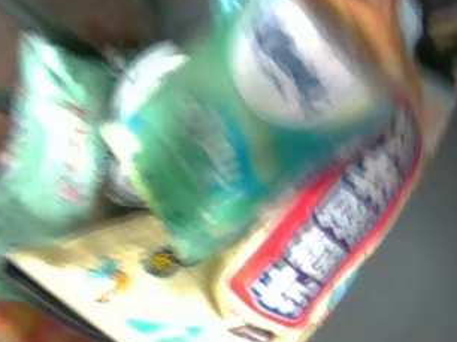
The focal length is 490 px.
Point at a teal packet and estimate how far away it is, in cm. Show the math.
Location: (39, 203)
Edge pixels: (1, 298), (84, 58)
Size in pixels = sqrt((84 - 1)**2 + (298 - 58)**2) = 254 px
True size ~ 10.7 cm
Distance from the camera = focal length * true size / size in pixels = 490 * 10.7 / 254 = 20.6 cm
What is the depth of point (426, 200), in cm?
22.0
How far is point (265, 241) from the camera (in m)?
0.155
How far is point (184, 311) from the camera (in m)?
0.173
